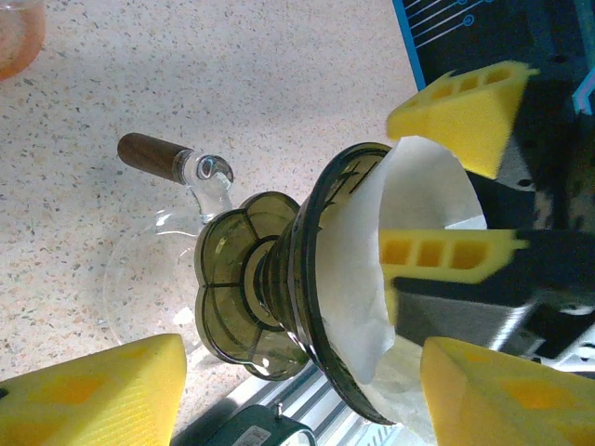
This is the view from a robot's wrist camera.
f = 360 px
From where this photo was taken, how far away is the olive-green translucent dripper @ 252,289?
approx. 18.0 cm
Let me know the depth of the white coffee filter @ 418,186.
approx. 14.2 cm
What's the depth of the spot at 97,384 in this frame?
approx. 6.7 cm
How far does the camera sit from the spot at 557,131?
approx. 15.6 cm
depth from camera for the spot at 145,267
approx. 25.7 cm
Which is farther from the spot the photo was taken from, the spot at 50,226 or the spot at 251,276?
the spot at 50,226
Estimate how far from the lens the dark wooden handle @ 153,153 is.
approx. 20.6 cm
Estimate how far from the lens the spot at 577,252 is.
approx. 9.3 cm
